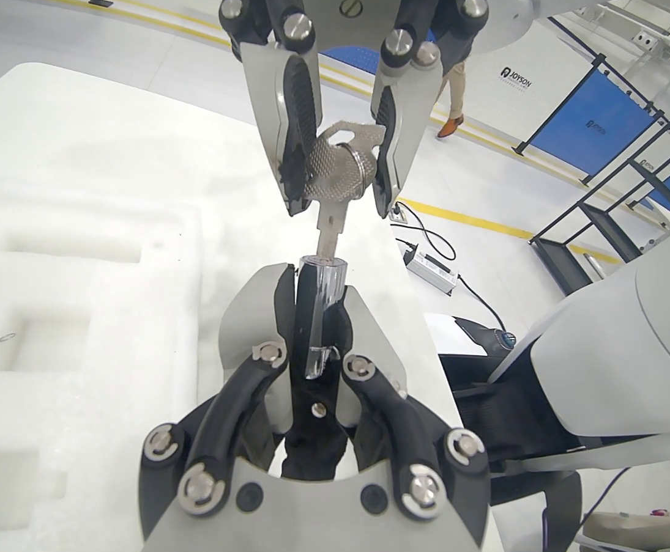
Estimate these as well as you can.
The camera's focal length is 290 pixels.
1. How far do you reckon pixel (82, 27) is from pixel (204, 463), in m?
Around 2.78 m.
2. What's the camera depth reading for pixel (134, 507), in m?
Around 0.14 m.
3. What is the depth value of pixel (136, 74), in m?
Around 1.56 m.
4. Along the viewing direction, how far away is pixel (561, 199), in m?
Around 3.18 m.
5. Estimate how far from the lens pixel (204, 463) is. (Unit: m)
Around 0.06 m.
